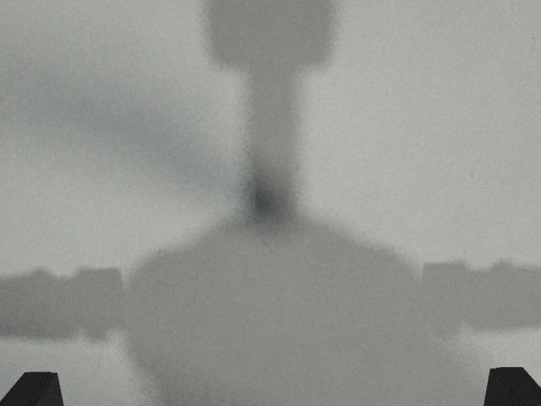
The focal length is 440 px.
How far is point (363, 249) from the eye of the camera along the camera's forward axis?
0.574ft

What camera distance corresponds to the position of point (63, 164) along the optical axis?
0.530ft

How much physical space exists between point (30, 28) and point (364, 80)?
11.3 cm

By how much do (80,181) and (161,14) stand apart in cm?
6.6

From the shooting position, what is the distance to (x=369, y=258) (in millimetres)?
176

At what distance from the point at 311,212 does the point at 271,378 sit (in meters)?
0.08

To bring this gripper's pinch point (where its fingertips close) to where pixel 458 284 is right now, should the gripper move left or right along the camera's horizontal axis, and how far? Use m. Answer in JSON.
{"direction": "right", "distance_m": 0.076}

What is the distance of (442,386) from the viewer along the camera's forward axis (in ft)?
0.65

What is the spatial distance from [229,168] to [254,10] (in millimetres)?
54

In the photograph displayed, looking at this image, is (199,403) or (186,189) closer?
(186,189)

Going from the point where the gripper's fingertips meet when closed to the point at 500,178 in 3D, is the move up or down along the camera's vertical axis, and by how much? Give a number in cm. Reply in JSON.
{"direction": "up", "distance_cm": 5.9}

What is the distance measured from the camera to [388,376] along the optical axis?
0.20 m

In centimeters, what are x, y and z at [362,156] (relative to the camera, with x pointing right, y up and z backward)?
(3.4, 1.7, -16.3)

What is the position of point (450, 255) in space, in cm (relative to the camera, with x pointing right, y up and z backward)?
(7.2, -2.1, -17.7)

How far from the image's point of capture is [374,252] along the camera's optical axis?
0.18 meters

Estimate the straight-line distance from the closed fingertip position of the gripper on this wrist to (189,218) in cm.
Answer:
7.7

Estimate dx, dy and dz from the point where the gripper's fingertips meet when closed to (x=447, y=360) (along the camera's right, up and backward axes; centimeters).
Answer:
(7.6, -1.9, -7.9)

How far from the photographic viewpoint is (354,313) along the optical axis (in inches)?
7.27

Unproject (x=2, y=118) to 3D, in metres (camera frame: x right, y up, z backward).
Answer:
(-0.094, 0.029, -0.156)

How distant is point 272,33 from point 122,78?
0.174 feet

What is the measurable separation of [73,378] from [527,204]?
200mm

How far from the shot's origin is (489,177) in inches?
6.54

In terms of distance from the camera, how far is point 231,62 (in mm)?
151

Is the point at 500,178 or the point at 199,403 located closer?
the point at 500,178

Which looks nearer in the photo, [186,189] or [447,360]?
[186,189]
